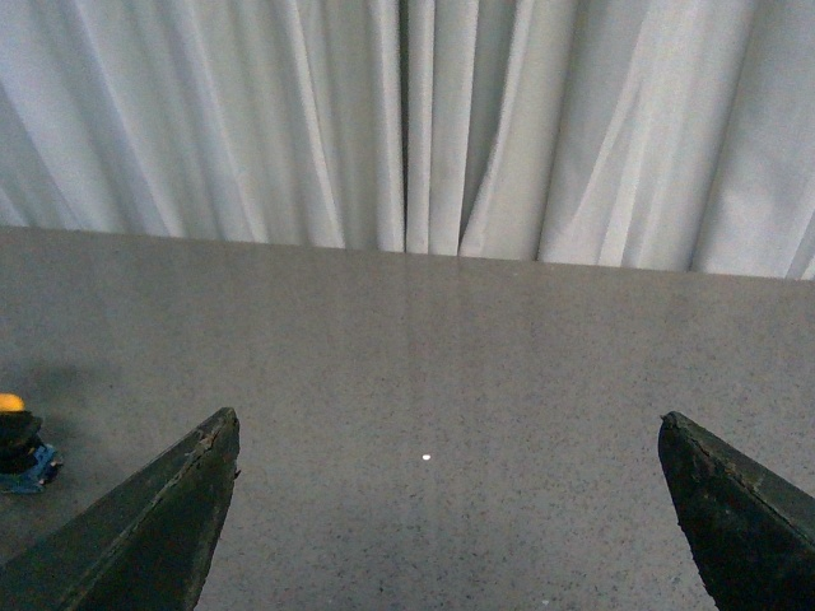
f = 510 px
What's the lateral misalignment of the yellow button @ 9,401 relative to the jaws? left: 28.9 centimeters
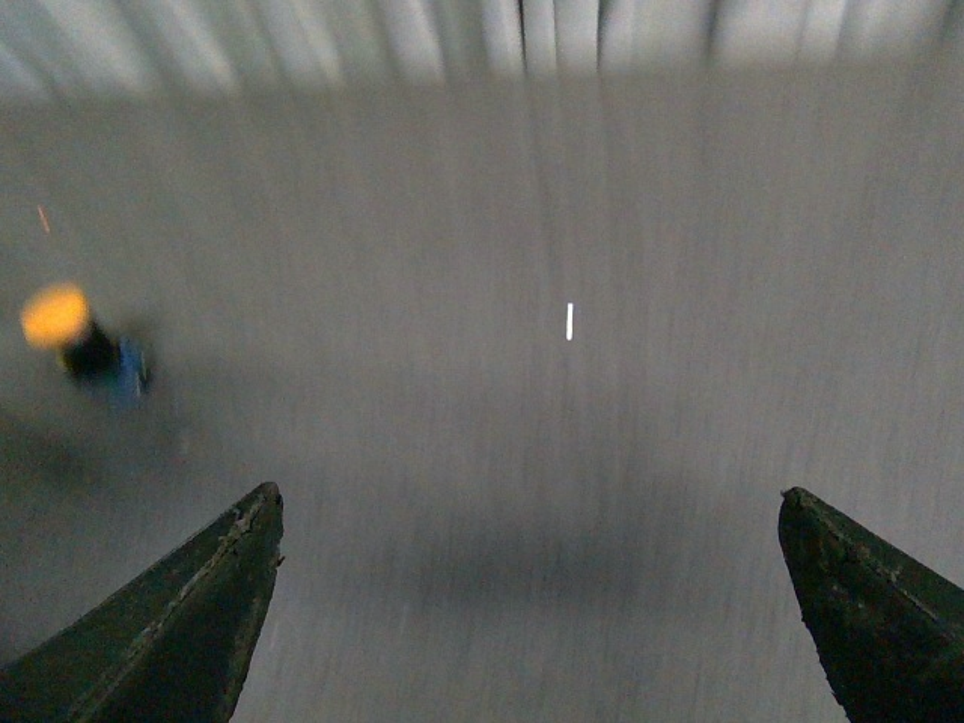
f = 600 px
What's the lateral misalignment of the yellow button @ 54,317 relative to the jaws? left: 25.9 centimeters
